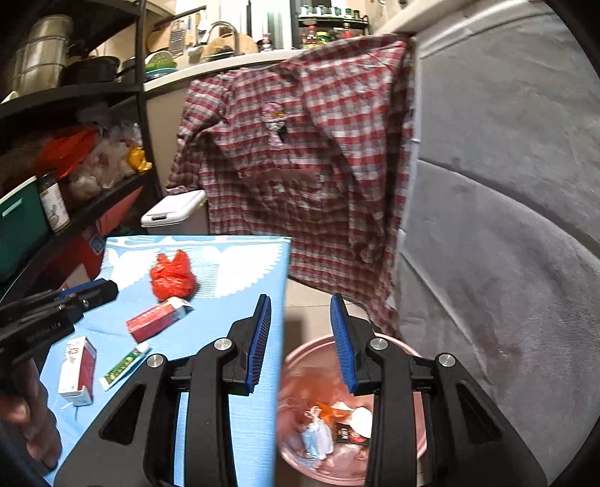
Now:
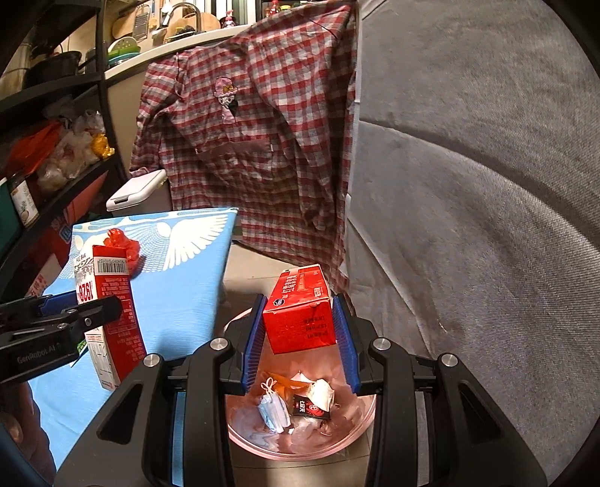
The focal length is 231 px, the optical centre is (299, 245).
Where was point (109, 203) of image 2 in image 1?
[145, 219]
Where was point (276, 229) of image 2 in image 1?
[318, 258]
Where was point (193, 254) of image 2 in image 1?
[250, 283]
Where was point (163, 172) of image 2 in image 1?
[203, 193]
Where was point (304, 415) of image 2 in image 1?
[346, 442]
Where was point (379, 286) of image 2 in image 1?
[434, 319]
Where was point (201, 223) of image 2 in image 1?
[253, 251]
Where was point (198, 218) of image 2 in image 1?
[249, 245]
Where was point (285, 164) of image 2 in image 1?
[336, 195]
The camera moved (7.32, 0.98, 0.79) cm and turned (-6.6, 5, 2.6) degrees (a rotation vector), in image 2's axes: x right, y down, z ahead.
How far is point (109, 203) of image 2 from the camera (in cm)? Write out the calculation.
In image 1: (145, 219)
Lens distortion: too large to triangulate
Depth by eye ≈ 57.3 cm
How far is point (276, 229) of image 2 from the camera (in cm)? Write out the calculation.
In image 1: (318, 258)
Lens distortion: small
Corrected for the turn = (318, 258) rotated by (6.6, -5, -2.6) degrees = (298, 231)
Shift in x = 298 - 276 = 22 px
Pixels from centre = 298 - 299 = -1 px
Depth = (focal length * move right - pixels from centre * move ahead) / shift = (231 * 7.32 - (-1) * 0.79) / 22 = (1690.92 - (-0.79)) / 22 = 1691.71 / 22 = 76.9 cm
